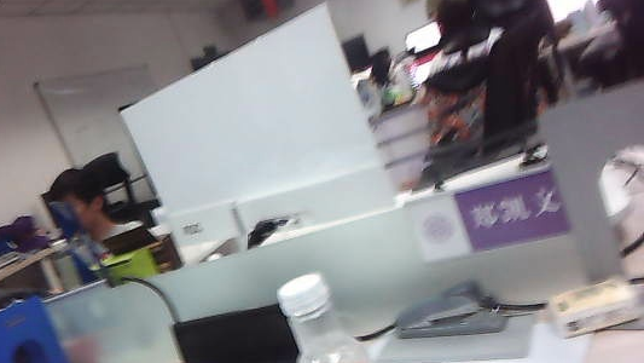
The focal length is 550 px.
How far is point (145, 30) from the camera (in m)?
6.069
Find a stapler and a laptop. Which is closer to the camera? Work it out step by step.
Stapler: pixel (459, 312), depth ~ 67.3 cm
Laptop: pixel (239, 355), depth ~ 84.1 cm
Compare the depths: 67.3 < 84.1
Closer to the camera: stapler
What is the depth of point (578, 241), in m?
0.625
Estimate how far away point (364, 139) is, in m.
0.837
